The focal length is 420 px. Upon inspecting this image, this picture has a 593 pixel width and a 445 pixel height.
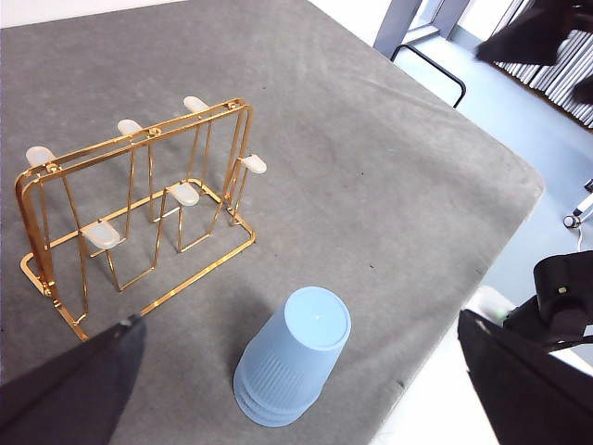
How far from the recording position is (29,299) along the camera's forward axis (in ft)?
1.382

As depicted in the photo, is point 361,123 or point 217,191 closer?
point 217,191

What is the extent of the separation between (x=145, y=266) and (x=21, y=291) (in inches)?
4.72

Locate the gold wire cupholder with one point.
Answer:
(140, 185)

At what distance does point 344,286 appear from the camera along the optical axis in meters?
0.554

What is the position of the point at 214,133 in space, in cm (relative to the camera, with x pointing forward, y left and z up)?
(66.5, 14.0, 14.2)

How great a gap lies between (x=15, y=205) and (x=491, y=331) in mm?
534

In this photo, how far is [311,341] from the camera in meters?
0.341

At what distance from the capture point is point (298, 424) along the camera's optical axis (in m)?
0.427

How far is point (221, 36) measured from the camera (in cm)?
85.0

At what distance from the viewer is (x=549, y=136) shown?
3122 mm

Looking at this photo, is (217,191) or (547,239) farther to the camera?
(547,239)

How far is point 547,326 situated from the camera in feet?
1.672

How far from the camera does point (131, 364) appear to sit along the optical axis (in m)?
0.113

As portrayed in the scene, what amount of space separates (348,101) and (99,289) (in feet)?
1.949

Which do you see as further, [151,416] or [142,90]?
[142,90]

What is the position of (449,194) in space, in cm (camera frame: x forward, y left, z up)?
(75.5, -26.2, 5.1)

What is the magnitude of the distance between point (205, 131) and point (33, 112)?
0.230 m
